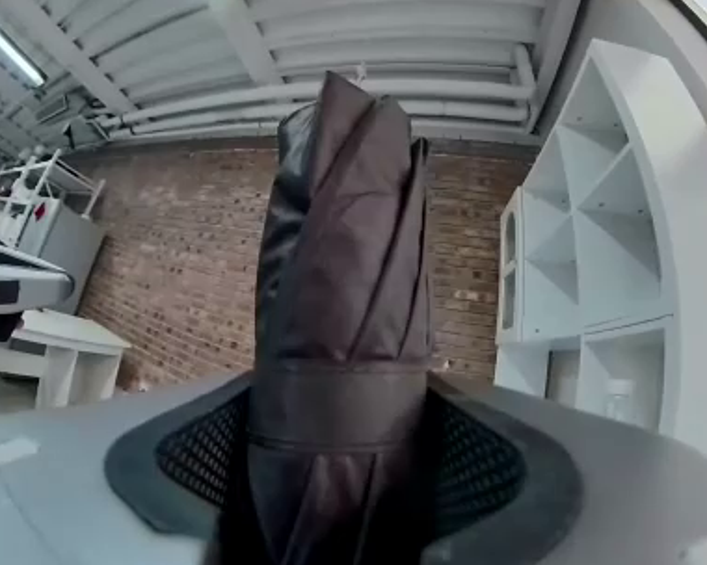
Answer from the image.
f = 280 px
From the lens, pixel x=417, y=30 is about 116.2 centimeters away.
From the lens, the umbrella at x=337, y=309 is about 8.4 centimeters away.
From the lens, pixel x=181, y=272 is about 170.9 centimeters away.
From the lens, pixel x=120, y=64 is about 152.0 centimeters away.
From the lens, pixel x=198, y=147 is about 198.2 centimeters away.
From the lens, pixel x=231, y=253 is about 166.9 centimeters away.
